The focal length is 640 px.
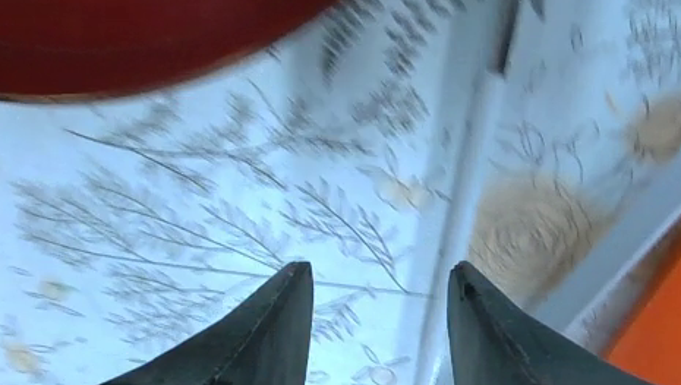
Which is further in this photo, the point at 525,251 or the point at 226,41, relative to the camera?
the point at 525,251

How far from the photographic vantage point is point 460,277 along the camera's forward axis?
0.130 metres

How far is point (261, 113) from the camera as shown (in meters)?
0.208

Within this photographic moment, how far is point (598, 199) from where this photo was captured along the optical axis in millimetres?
197

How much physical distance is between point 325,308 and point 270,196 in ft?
0.154

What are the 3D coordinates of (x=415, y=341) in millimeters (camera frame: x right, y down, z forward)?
(28, 55, 231)

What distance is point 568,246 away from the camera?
8.09 inches

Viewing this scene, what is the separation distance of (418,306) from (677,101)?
0.108 metres

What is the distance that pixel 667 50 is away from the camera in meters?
0.177

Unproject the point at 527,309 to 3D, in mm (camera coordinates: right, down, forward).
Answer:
(66, 41, 218)

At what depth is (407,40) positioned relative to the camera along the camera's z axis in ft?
0.623

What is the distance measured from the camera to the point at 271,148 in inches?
8.36

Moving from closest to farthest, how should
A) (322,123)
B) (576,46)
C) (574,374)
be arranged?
(574,374) < (576,46) < (322,123)

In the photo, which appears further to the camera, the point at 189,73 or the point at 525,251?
the point at 525,251

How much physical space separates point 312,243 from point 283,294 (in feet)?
0.343

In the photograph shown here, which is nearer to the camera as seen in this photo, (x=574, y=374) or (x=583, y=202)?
(x=574, y=374)

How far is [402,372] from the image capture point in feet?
0.781

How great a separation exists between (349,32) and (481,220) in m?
0.074

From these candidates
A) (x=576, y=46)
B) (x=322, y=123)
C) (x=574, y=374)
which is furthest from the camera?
(x=322, y=123)

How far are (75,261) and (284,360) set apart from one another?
16.2 centimetres

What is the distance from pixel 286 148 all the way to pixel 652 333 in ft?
0.459

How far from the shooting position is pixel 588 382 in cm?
7.6

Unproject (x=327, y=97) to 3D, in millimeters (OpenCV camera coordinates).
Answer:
(-4, -30, 202)
